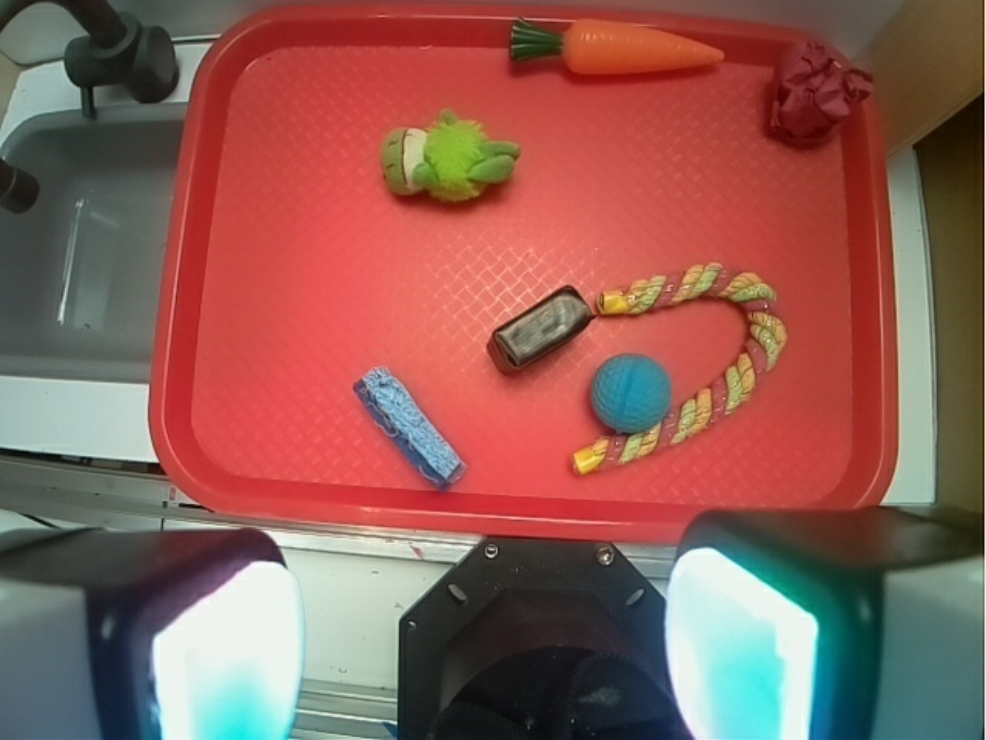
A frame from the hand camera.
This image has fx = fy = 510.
Query: The blue rectangular sponge doesn't move. Which way, right or left, does the orange toy carrot need to travel in the image to reach it?
Result: left
Query: To head to the orange toy carrot, should the large red plastic tray at (x=279, y=202) move down or up in the image?
Result: up
Query: in this photo, which way does the orange toy carrot have to slide to end up at the fuzzy green plush toy: right or left?
Result: left
Query: For a robot that picked up the blue knitted ball, which way would it carry it to reach the fuzzy green plush toy, left or right in the frame?
Result: left
